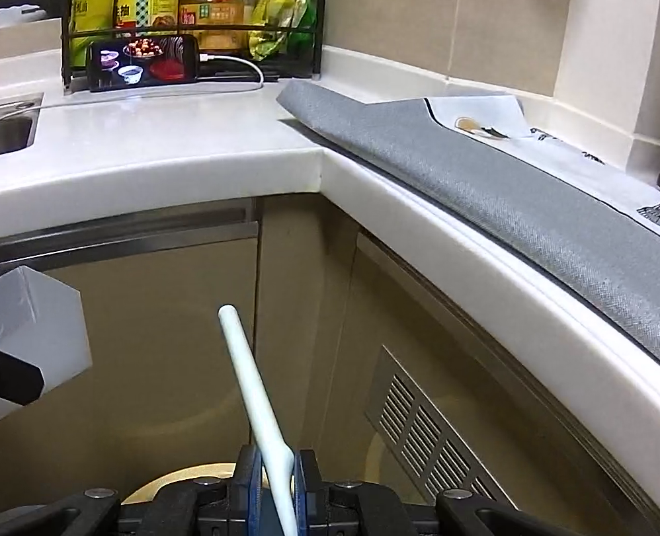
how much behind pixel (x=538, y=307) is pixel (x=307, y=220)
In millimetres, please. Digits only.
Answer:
212
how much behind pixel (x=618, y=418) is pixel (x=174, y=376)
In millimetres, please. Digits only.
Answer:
266
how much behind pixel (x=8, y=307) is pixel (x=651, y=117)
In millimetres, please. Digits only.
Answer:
389
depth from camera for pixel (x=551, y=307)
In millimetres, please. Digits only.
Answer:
227
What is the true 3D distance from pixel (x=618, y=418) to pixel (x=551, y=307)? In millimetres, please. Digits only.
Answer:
64
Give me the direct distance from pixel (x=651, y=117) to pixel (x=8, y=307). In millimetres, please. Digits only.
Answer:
761
